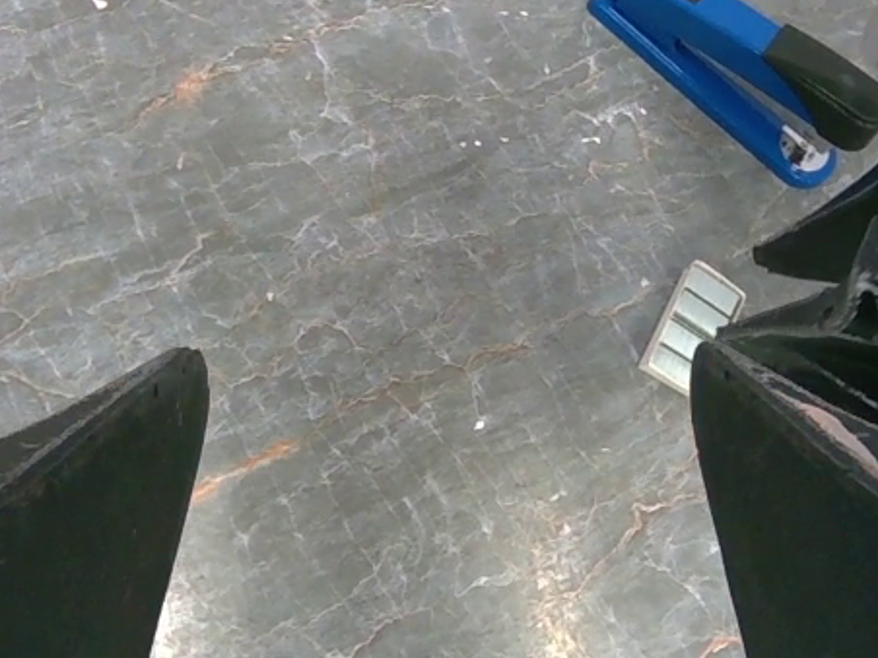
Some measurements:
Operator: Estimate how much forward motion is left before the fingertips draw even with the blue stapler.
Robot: 23.2 cm.
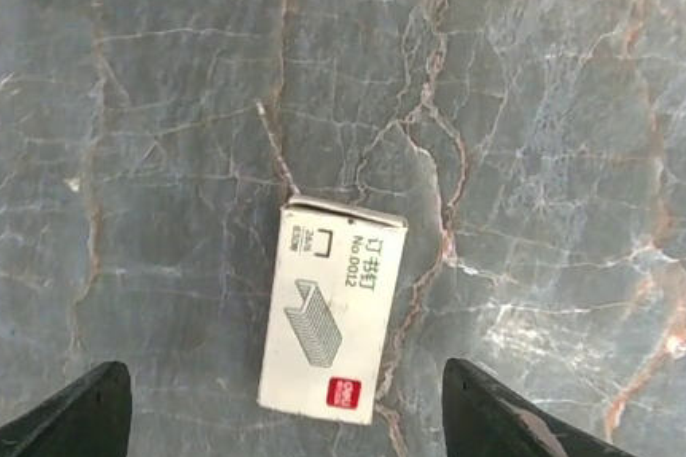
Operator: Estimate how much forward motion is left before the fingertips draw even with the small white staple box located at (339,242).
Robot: 3.6 cm.
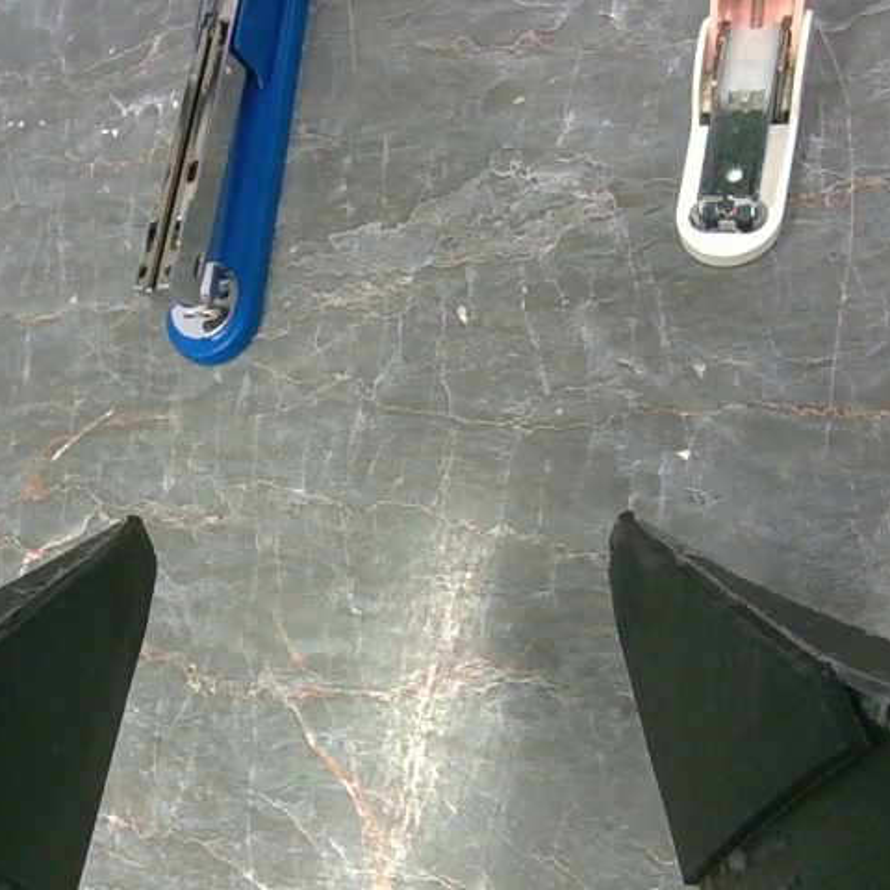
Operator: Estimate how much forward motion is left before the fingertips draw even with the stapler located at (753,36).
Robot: 13.5 cm.
